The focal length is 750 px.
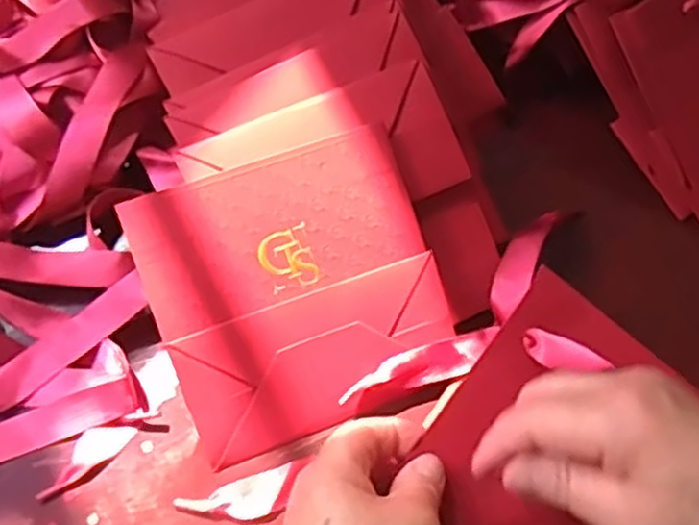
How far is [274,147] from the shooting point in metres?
0.38

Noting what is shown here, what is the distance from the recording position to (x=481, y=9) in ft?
1.49

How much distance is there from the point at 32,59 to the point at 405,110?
0.21 metres

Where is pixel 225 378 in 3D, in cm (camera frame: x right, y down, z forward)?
(-6.0, 5.6, 36.2)

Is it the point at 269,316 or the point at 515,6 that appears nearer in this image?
the point at 269,316

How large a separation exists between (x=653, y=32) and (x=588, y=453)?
0.823ft

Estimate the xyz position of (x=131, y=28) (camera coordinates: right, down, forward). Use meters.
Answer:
(-0.133, -0.142, 0.453)

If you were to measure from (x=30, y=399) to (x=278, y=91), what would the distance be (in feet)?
0.67

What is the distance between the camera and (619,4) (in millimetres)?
410

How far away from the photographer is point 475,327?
396mm

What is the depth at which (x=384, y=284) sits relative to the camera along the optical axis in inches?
14.81

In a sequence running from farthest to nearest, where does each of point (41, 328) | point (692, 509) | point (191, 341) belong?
point (41, 328)
point (191, 341)
point (692, 509)

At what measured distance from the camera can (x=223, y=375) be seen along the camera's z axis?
14.23 inches

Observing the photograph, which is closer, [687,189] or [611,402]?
[611,402]

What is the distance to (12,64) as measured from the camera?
422 millimetres

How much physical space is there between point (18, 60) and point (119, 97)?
0.06 metres

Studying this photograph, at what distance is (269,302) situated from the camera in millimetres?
371

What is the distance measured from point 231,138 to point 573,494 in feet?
0.76

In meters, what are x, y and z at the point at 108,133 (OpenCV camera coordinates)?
(-0.134, -0.072, 0.415)

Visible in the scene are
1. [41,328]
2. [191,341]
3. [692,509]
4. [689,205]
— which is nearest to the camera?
[692,509]

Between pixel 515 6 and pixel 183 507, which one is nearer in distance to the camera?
pixel 183 507

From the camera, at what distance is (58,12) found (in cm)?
44.2

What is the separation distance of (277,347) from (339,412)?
1.83 inches
